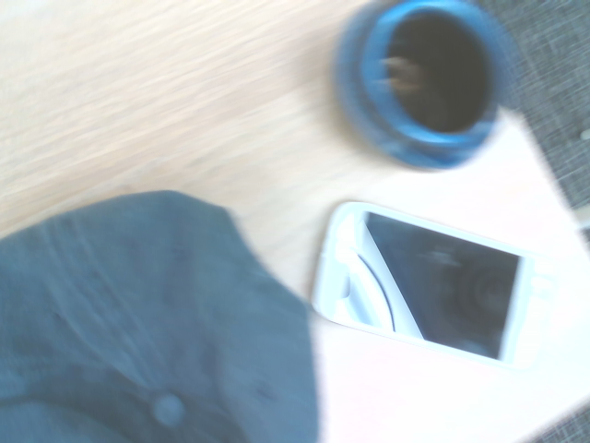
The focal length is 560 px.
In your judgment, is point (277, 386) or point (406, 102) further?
point (406, 102)

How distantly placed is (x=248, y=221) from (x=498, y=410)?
0.178 meters

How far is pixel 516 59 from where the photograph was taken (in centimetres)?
112.0

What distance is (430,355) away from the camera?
316mm

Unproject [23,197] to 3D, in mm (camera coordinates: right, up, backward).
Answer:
(-141, 10, -291)

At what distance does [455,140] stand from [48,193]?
0.672ft

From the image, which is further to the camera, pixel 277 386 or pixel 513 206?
pixel 513 206

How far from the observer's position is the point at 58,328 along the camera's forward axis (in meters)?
0.265

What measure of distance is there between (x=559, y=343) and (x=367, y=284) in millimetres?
120

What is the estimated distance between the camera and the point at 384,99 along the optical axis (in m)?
0.239

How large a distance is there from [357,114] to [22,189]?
0.577ft

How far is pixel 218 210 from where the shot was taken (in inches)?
10.41

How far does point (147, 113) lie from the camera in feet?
0.993

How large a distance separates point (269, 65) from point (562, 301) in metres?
0.216

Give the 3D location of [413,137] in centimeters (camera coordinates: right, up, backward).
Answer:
(5.0, 3.4, -24.0)

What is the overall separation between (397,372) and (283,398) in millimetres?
95

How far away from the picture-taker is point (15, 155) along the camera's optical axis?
29.2 centimetres

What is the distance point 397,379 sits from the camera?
314 mm

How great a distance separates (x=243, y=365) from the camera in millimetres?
245

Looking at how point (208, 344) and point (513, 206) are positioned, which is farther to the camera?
point (513, 206)

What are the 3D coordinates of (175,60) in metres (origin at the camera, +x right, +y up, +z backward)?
(-0.065, 0.085, -0.305)
